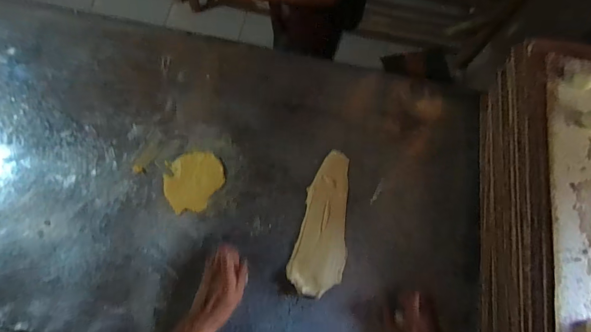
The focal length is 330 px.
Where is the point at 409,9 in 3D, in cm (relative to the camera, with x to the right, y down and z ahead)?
(66.6, -90.9, 195.3)

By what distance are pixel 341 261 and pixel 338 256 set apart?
0.01 m

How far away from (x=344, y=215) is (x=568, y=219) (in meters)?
0.35

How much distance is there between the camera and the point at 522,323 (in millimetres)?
498

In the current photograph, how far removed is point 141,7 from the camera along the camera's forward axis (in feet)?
6.51

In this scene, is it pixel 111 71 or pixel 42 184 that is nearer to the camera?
pixel 42 184

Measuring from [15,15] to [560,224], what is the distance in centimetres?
109.0

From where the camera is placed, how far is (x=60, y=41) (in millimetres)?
718

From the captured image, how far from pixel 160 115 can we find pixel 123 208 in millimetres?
194

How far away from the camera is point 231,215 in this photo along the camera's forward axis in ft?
2.03

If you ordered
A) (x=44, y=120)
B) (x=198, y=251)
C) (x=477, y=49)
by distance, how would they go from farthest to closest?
(x=477, y=49) > (x=44, y=120) > (x=198, y=251)

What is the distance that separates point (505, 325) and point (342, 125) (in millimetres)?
467

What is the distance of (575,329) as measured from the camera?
44.4cm

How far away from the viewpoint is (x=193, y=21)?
72.03 inches

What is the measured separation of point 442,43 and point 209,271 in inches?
71.40

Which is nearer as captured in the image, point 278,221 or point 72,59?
point 278,221

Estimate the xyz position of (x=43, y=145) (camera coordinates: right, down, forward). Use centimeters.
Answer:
(-47.8, -3.8, 64.7)

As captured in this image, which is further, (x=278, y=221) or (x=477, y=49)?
(x=477, y=49)

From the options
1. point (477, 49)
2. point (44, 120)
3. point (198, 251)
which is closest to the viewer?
point (198, 251)

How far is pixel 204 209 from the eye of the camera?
62.1 cm

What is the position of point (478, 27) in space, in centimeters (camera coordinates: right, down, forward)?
(90.8, -68.1, 164.1)

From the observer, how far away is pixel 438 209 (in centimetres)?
66.5

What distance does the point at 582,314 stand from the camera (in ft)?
1.48
